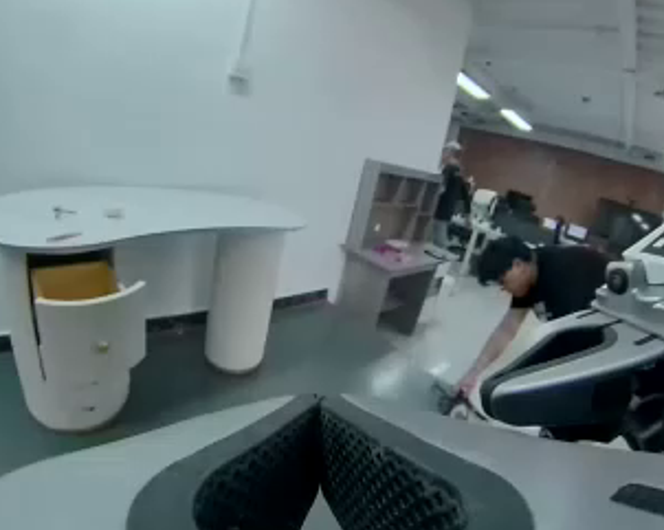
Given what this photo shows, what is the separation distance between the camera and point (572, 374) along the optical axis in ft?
0.481

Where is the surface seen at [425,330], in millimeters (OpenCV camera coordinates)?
(796, 566, 2801)

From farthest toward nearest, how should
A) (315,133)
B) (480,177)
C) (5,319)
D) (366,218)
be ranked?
(480,177), (366,218), (315,133), (5,319)

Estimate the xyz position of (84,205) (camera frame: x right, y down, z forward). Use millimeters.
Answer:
(-814, -185, 918)

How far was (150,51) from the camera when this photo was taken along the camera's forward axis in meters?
1.074

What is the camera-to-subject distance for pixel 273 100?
5.054 feet

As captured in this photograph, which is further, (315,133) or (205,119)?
(315,133)

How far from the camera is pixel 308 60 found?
1568 millimetres

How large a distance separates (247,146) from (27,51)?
3.434 ft

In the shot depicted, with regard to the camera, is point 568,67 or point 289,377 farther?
point 568,67

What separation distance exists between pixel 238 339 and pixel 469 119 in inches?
223.28

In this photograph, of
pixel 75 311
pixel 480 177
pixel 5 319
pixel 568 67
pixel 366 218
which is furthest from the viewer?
pixel 480 177

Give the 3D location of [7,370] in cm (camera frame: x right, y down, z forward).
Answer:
(-138.4, 49.7, 104.7)

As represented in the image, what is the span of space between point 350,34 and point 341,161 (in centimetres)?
77.1

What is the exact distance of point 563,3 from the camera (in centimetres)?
187.6

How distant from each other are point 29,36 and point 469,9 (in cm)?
304.8

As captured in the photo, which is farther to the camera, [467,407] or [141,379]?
[467,407]

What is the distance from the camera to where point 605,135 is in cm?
466.2

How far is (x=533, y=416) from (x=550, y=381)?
2.0cm

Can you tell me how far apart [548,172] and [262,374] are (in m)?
6.284

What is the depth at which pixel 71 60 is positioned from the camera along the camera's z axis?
0.895m

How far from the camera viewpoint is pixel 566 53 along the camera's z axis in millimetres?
2672

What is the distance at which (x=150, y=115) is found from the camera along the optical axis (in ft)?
3.917
